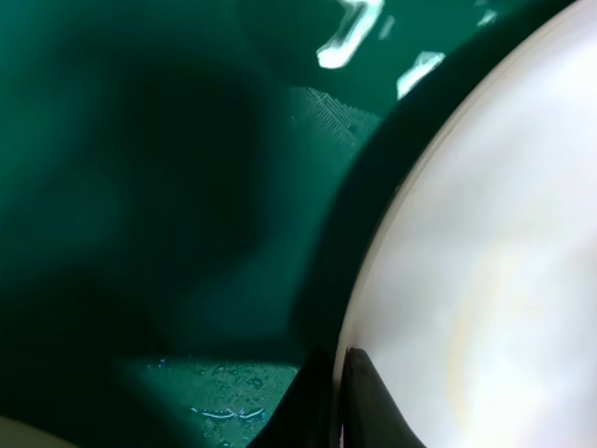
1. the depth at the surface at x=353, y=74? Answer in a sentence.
The surface at x=353, y=74 sits about 8.2 cm away.
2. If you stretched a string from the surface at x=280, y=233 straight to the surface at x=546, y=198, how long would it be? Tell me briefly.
~6.5 cm
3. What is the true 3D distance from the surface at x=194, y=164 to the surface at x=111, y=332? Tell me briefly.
4.2 cm or so.
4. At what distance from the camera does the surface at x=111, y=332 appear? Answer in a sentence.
It's 9.2 cm away.
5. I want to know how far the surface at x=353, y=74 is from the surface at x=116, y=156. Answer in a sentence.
That's roughly 5.0 cm.
